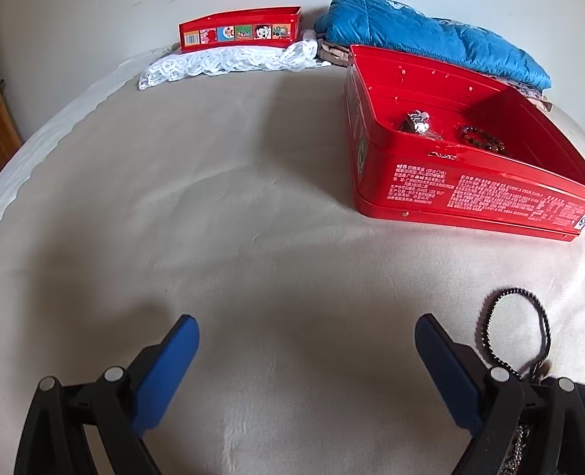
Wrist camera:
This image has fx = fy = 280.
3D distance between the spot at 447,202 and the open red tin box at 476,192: 22 millimetres
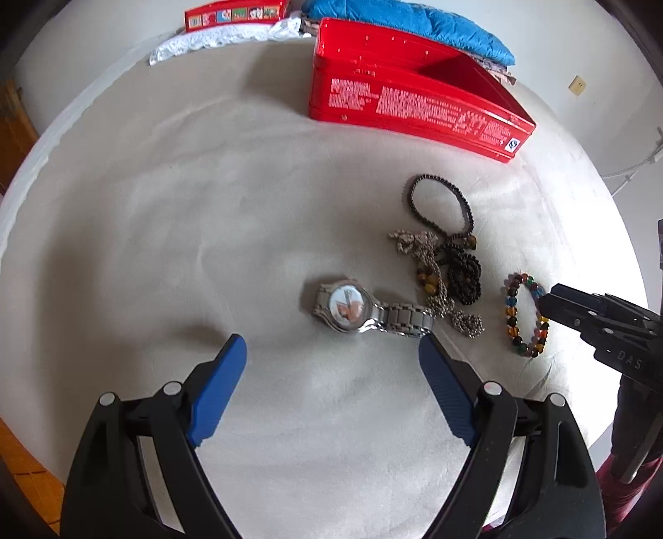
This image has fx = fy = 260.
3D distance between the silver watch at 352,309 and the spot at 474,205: 149 millimetres
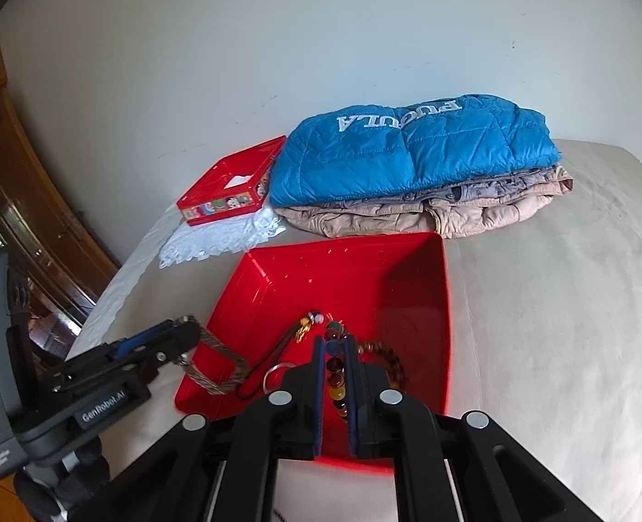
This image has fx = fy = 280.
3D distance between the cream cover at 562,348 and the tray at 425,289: 176 millimetres
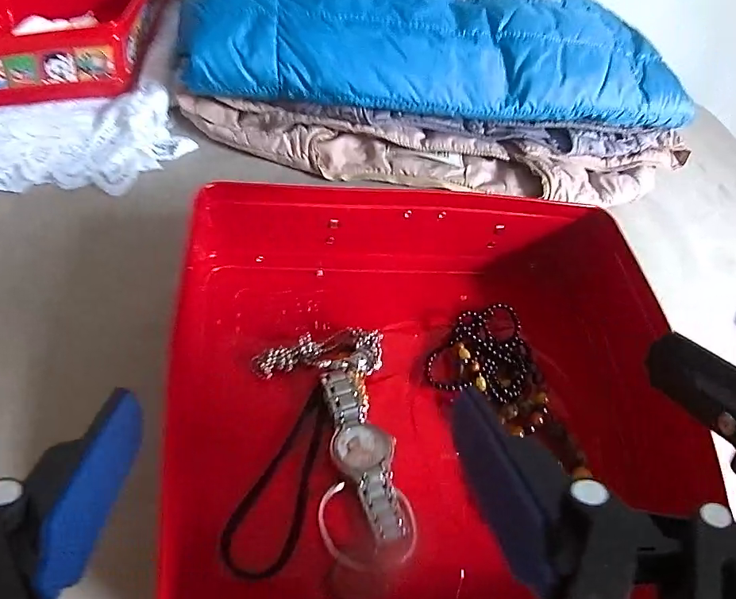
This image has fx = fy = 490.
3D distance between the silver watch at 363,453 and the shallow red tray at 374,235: 123 millimetres
